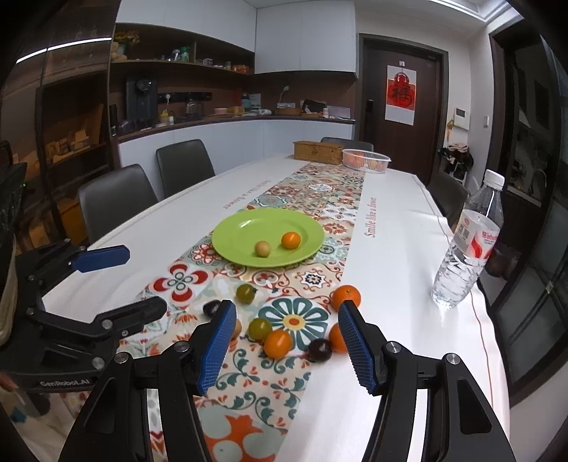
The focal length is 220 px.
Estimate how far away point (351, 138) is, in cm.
180.4
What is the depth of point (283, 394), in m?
0.19
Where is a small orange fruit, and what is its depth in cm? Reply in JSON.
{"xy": [344, 292], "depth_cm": 27.4}
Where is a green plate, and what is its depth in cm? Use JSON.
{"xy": [235, 236], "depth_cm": 42.9}
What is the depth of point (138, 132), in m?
0.83
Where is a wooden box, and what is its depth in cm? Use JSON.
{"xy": [312, 151], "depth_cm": 107.1}
